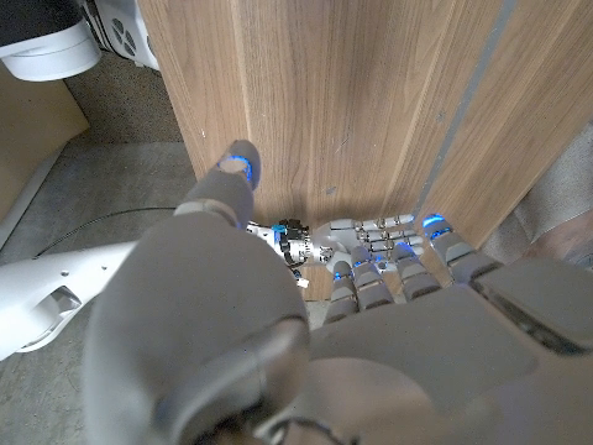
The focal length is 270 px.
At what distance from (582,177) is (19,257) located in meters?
1.683

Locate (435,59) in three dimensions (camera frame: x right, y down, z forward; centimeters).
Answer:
(20.5, -21.9, 40.5)

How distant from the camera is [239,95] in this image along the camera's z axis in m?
0.426

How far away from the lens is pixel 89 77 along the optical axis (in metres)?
1.256

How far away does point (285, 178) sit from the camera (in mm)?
547

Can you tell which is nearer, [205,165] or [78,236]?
[205,165]

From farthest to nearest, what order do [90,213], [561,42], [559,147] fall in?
[90,213], [559,147], [561,42]

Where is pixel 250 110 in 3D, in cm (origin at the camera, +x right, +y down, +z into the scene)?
(-7.2, -16.1, 44.4)

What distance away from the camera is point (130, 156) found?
1.408 metres

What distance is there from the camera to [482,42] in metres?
0.391

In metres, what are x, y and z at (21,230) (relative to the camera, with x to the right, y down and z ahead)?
(-1.068, 0.031, 1.116)

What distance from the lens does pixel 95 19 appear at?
2.949 feet

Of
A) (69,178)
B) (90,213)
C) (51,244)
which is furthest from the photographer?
(69,178)

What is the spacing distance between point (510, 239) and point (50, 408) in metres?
1.317

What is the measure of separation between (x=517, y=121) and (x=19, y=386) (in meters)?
1.373

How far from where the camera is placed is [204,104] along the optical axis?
43.3 centimetres

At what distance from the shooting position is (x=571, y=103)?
46.8cm

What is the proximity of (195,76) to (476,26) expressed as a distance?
392mm

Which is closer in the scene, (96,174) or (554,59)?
(554,59)

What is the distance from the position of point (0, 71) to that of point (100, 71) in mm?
310

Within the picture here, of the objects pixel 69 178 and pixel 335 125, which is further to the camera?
pixel 69 178

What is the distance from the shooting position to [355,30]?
0.372 meters

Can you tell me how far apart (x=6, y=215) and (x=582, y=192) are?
1.743m
